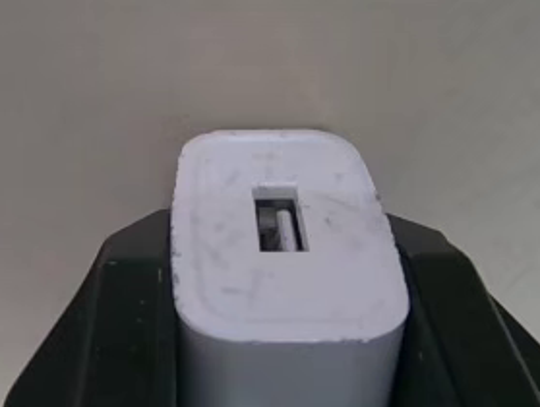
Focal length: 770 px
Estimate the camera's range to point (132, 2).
about 8cm
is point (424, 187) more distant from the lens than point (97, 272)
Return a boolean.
true
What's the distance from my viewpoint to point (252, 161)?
about 9cm
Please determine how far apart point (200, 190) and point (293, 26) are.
about 2cm
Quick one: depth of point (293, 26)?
about 9cm
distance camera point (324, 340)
about 7cm
